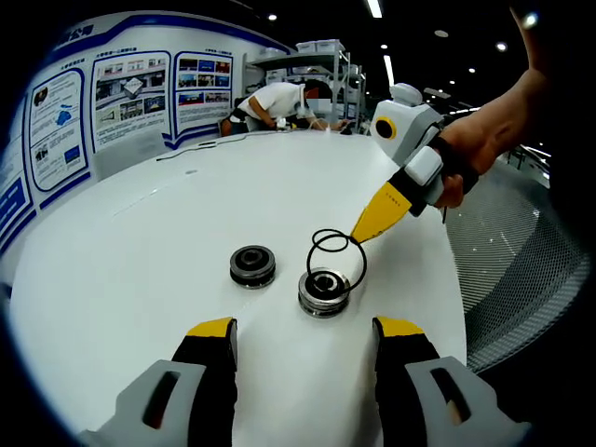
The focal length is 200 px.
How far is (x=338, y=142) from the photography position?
930 mm

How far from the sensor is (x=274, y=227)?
25.3cm

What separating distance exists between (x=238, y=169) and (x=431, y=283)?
47.0cm

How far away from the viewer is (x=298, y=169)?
0.475 m

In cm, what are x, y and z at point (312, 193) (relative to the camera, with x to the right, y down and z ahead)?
(1.9, -6.4, 35.0)

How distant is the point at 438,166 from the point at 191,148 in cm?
103.4

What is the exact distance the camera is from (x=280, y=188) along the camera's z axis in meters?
0.365

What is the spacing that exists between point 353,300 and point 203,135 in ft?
9.068

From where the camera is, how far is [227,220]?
0.868 ft

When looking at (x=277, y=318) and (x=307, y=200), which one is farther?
(x=307, y=200)

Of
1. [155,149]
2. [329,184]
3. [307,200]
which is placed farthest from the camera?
[155,149]

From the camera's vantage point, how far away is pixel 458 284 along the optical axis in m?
0.166

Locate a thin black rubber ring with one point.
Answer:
(308, 260)

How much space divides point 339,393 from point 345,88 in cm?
328.1

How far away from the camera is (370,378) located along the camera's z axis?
0.100 meters

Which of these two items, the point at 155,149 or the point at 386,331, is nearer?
the point at 386,331

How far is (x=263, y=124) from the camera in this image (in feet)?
5.051

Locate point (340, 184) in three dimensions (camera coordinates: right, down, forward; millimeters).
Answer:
(79, -90, 393)
